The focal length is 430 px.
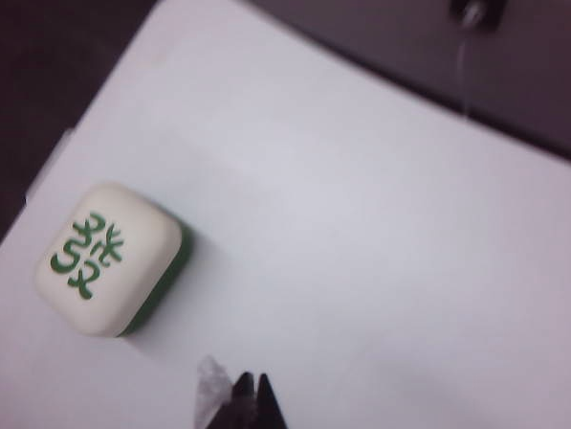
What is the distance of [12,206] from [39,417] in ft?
4.031

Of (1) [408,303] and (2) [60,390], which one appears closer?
(1) [408,303]

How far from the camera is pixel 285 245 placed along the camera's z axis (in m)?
0.352

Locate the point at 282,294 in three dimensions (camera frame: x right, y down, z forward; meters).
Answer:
(-0.002, 0.063, 0.343)

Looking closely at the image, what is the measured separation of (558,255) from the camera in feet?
0.981

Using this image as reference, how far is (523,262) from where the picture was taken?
11.96 inches

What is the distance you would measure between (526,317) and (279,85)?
26.7 centimetres

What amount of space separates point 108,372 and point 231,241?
0.146m

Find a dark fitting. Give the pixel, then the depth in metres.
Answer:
[480, 4], 0.696 metres

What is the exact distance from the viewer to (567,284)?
0.293 meters

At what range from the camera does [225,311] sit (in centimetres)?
35.1

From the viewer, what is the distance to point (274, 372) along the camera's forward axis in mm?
329

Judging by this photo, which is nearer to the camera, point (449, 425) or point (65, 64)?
point (449, 425)

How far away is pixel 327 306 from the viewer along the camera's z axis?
0.331 m

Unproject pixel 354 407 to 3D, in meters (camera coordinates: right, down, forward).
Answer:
(0.049, 0.137, 0.310)

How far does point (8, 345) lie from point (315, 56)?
0.371 meters

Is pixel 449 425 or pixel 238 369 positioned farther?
pixel 238 369

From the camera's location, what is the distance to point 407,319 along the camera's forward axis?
1.033ft
